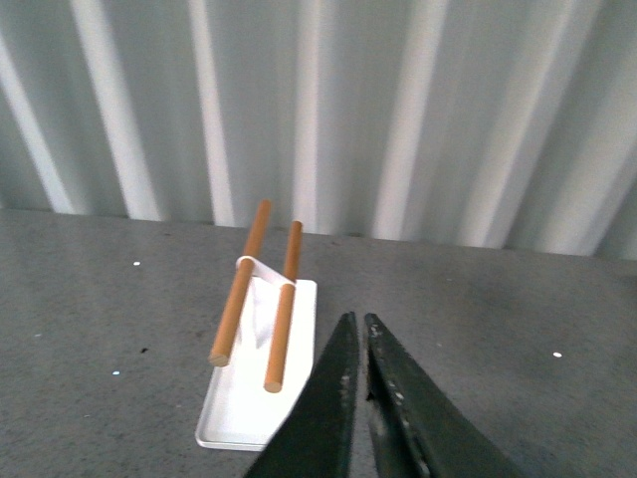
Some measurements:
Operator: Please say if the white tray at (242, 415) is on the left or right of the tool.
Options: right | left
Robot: left
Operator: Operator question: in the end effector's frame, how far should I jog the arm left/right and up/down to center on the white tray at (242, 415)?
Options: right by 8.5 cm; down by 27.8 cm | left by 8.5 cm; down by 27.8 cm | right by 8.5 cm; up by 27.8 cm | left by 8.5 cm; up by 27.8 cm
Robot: left by 8.5 cm; down by 27.8 cm
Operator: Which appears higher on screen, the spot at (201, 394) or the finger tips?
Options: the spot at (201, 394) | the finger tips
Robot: the finger tips
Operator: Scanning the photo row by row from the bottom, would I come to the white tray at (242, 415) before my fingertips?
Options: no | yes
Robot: yes
